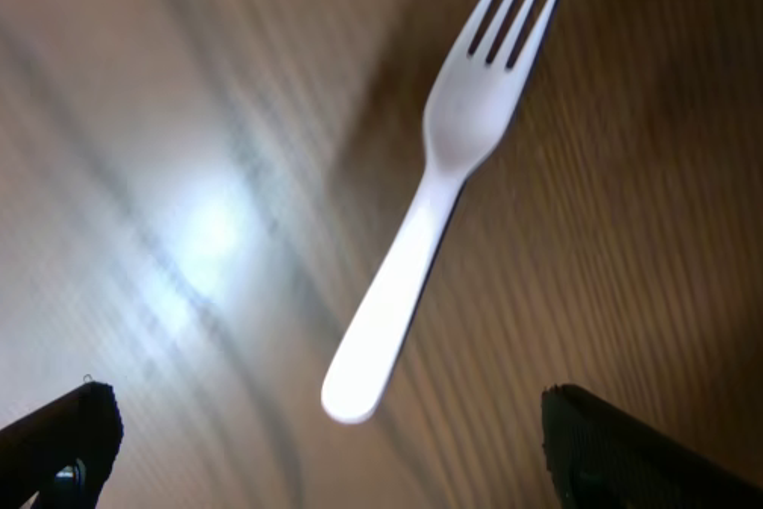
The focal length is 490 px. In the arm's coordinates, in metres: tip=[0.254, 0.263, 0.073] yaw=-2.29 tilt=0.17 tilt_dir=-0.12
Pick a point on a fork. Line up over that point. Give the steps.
Fork: pixel (477, 90)
Going straight down, the gripper lands at: (345, 258)
Offset right in the image ≈ 0.039 m
Offset up in the image ≈ 0.058 m
Image right, in the arm's axes = (cos(yaw), sin(yaw)) = (cos(-2.29), sin(-2.29)) = (-0.659, -0.752)
Image up, in the arm's axes = (-sin(yaw), cos(yaw)) = (0.752, -0.659)
Move = offset right × image right + offset up × image up = 0.039 × (-0.659, -0.752) + 0.058 × (0.752, -0.659) = (0.018, -0.068) m
New position = tip + move = (0.254, 0.263) + (0.018, -0.068) = (0.272, 0.195) m
Length of the move = √(0.018² + (-0.068)²) = 0.070 m
Already lined up (within 0.02 m)? 0.070 ≥ 0.02, so no
